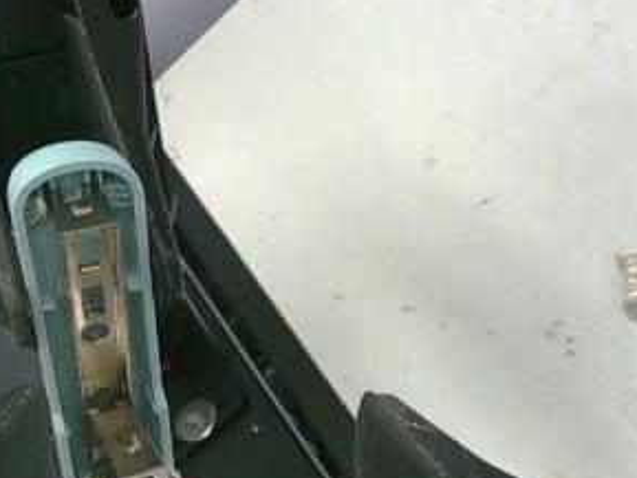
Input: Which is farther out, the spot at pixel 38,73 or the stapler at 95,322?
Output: The spot at pixel 38,73 is the more distant one.
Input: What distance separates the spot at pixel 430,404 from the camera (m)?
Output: Maybe 0.493 m.
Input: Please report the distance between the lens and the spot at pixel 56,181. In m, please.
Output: The camera is 0.184 m from the spot at pixel 56,181.
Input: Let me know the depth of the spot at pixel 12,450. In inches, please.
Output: 4.5 in.
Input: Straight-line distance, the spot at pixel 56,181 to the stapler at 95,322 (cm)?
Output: About 3.4 cm, straight-line.
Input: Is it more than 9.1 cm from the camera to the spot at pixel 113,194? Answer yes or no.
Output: Yes.
